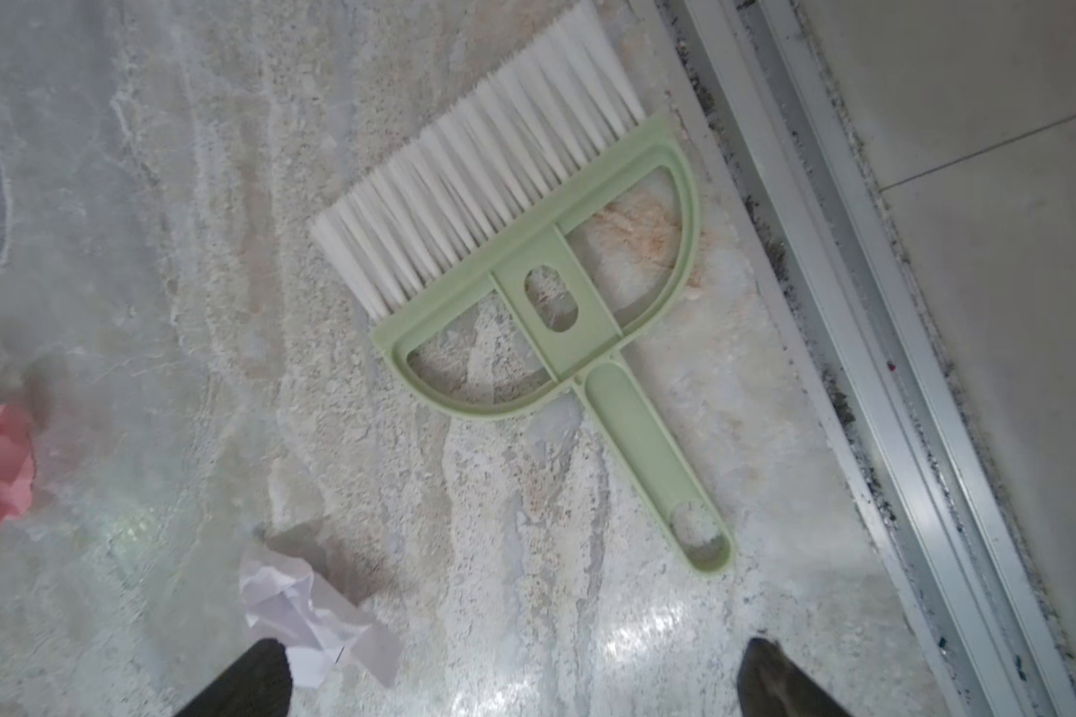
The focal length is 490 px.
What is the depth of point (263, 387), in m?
0.170
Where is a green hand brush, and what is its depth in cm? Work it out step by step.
Location: (465, 213)
Edges: (444, 114), (731, 553)
Span in the image = sqrt((731 - 444)^2 + (553 - 114)^2) = 524 px
Actual span: about 16.3 cm
Distance from the camera = focal length * actual span / span in the image = 490 * 16.3 / 524 = 15.2 cm
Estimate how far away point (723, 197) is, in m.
0.154
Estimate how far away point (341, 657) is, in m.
0.176
